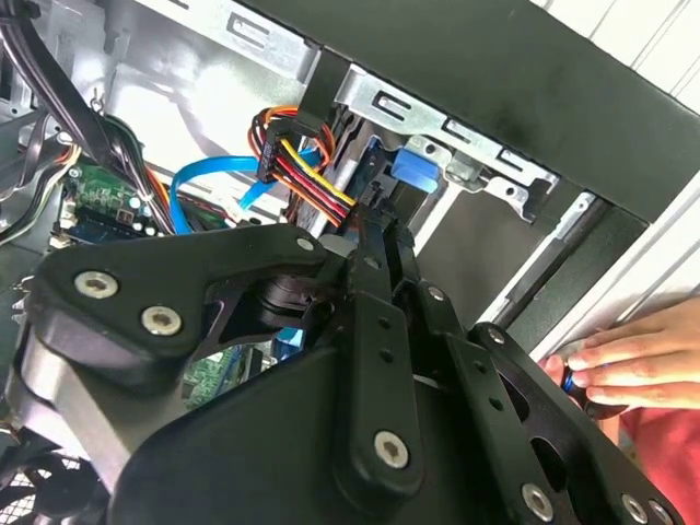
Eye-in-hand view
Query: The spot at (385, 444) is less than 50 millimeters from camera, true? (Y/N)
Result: N
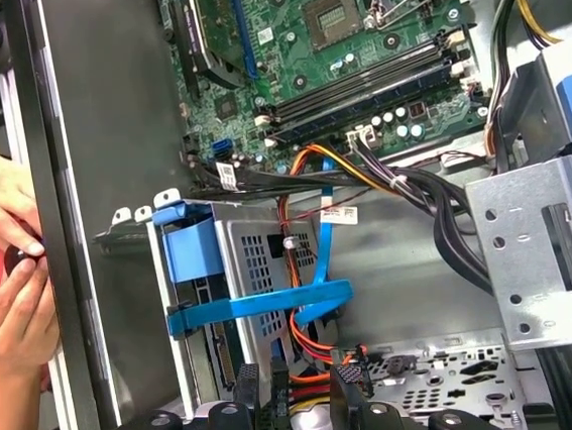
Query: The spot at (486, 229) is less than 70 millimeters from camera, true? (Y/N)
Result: N
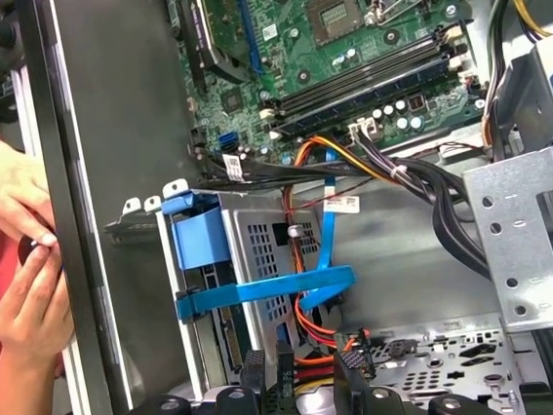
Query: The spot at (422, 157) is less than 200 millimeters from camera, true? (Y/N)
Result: N
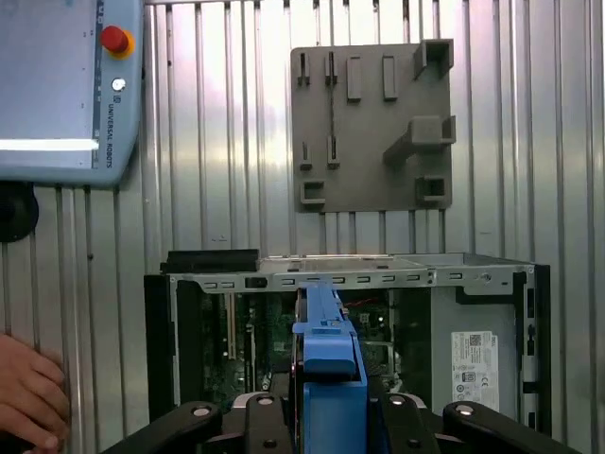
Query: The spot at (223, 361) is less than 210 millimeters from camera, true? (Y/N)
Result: N
